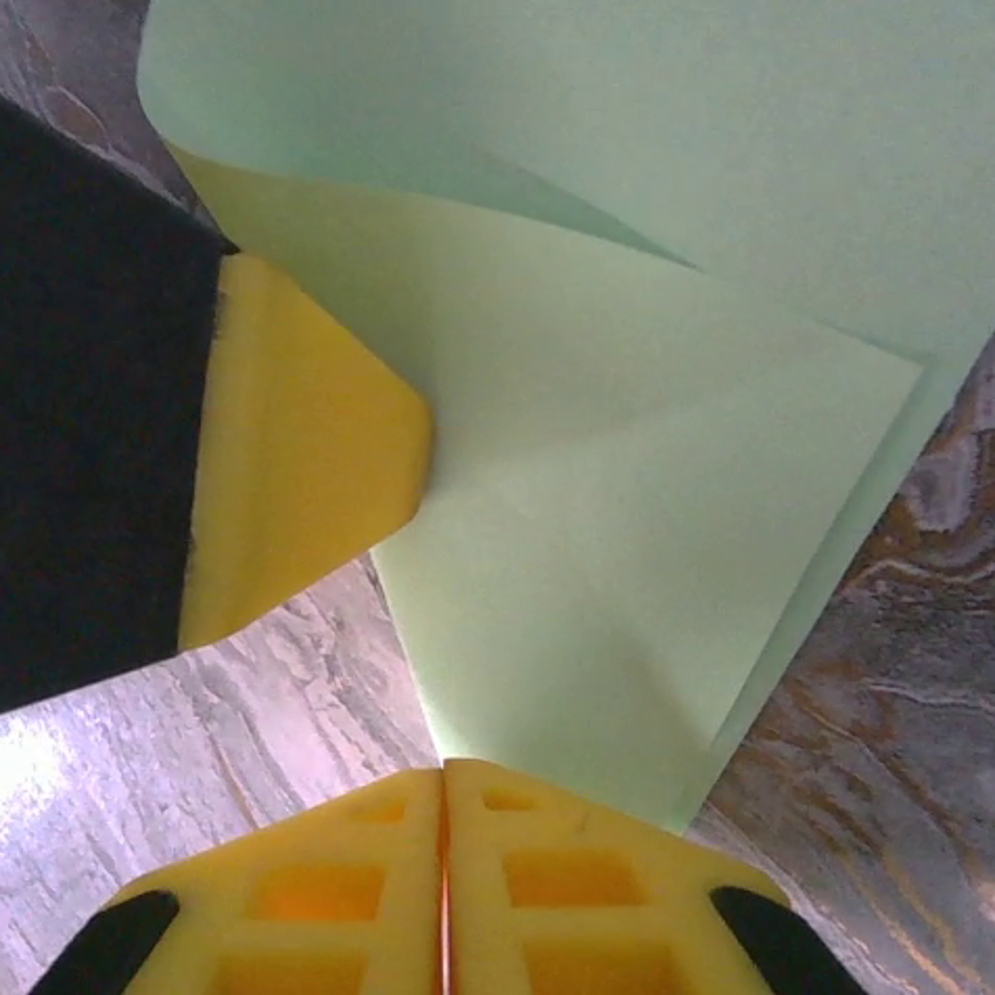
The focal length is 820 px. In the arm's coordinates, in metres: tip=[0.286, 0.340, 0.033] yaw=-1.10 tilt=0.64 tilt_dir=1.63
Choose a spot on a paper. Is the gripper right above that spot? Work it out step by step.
Paper: at (644, 473)
Going straight down, the gripper lands at: (517, 742)
Gap right in the image ≈ 0.016 m
Gap up in the image ≈ 0.037 m
Image right, in the arm's axes = (cos(yaw), sin(yaw)) = (cos(-1.10), sin(-1.10)) = (0.454, -0.891)
Image up, in the arm's axes = (-sin(yaw), cos(yaw)) = (0.891, 0.454)
Move = gap right × image right + gap up × image up = 0.016 × (0.454, -0.891) + 0.037 × (0.891, 0.454) = (0.040, 0.003) m
New position = tip + move = (0.286, 0.340) + (0.040, 0.003) = (0.326, 0.343) m
Distance to move = √(0.040² + 0.003²) = 0.040 m
Lined up (within 0.02 m)? 0.040 ≥ 0.02, so no
